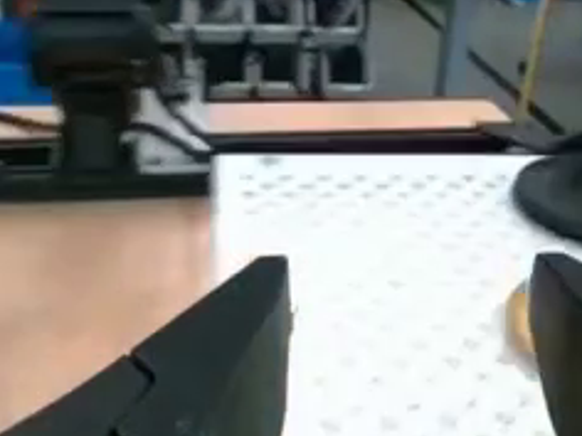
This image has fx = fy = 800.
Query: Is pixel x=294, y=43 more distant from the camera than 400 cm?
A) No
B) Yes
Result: A
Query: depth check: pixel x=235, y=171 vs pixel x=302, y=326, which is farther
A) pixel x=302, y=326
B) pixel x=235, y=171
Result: B
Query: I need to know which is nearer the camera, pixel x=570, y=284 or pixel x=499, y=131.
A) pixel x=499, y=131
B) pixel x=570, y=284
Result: B
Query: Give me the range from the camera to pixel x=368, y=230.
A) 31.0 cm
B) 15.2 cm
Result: A
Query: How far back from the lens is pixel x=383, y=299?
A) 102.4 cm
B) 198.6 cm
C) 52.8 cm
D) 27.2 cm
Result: D
